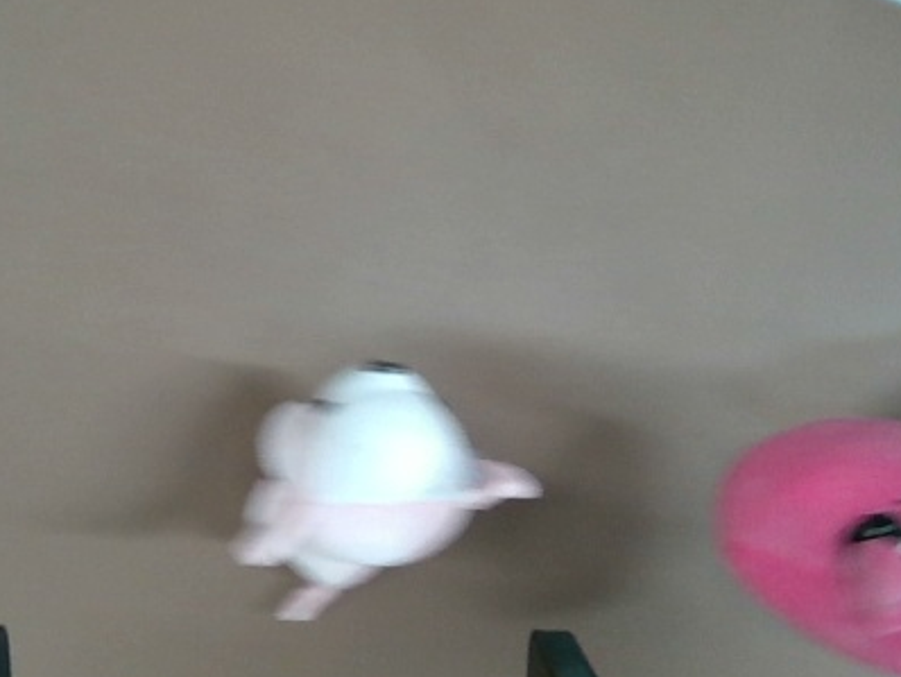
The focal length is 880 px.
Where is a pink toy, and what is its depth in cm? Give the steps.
Pixel: (374, 485)
Edge pixels: (318, 393), (409, 562)
Apparent span = sqrt((409 - 318)^2 + (562 - 393)^2) = 192 px
Real span ≈ 10.8 cm
Distance = focal length * real span / apparent span = 880 * 10.8 / 192 = 49.5 cm
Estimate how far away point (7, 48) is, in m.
0.545
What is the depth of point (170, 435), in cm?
58.4
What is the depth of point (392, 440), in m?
0.461
